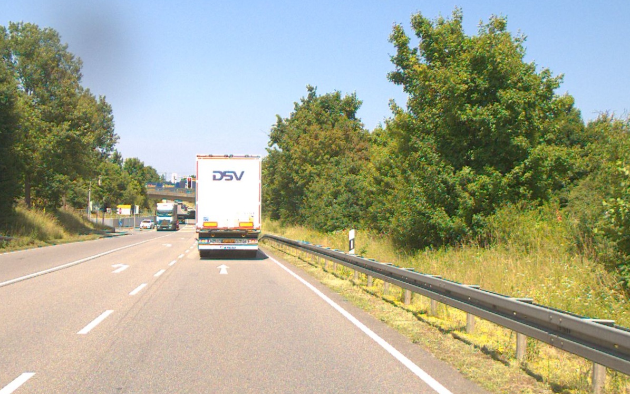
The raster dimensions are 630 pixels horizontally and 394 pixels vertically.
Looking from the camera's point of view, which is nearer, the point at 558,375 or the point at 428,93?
the point at 558,375

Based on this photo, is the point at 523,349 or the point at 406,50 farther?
the point at 406,50

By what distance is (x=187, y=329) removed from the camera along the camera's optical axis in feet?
38.8

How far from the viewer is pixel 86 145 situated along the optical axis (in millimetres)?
69115

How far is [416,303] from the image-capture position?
51.2 ft

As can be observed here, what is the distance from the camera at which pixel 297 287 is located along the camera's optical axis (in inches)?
771

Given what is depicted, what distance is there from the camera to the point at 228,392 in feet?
24.6

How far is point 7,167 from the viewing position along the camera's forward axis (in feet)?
157

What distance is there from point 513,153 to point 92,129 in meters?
53.5

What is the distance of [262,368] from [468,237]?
18.2m

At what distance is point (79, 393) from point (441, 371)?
367 cm

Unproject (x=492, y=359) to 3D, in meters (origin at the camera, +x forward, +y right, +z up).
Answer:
(9.43, 1.93, -1.70)

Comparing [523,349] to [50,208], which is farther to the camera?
[50,208]

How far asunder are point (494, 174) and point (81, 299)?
1355 cm

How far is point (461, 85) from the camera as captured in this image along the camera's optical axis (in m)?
25.6

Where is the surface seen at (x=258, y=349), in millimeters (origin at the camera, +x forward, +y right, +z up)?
(10067, -668, -1730)

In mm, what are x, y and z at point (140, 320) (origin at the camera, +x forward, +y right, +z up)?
(12678, -2635, -1783)

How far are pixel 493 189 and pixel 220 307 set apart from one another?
503 inches

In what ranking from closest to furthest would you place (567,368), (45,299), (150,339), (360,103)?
(567,368) → (150,339) → (45,299) → (360,103)

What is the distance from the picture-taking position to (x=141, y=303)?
15394 mm

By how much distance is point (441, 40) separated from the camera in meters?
27.7

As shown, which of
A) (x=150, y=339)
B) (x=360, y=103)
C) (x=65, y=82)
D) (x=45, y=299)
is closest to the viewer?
(x=150, y=339)

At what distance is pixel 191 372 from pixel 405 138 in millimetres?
22833
